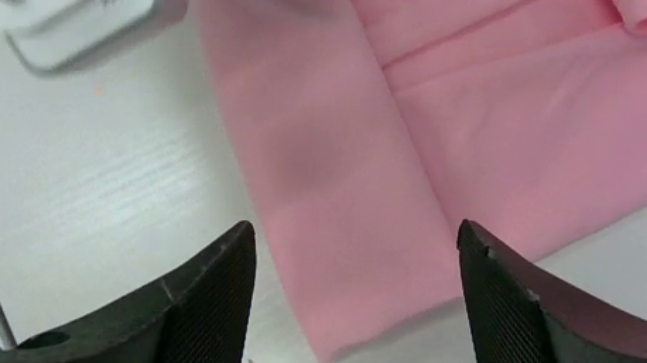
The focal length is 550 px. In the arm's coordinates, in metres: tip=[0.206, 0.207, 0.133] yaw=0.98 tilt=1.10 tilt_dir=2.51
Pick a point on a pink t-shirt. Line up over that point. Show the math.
Pink t-shirt: at (507, 62)
Where the gripper would land: (339, 262)
Gap right in the image ≈ 0.090 m
Gap up in the image ≈ 0.103 m
Image right, in the arm's axes = (cos(yaw), sin(yaw)) = (cos(0.98), sin(0.98)) = (0.557, 0.830)
Image up, in the arm's axes = (-sin(yaw), cos(yaw)) = (-0.830, 0.557)
Move = gap right × image right + gap up × image up = 0.090 × (0.557, 0.830) + 0.103 × (-0.830, 0.557) = (-0.035, 0.132) m
Target = tip + move = (0.206, 0.207) + (-0.035, 0.132) = (0.171, 0.339) m
Distance to move = √((-0.035)² + 0.132²) = 0.137 m
Lined up before moving (within 0.02 m)? 0.137 ≥ 0.02, so no
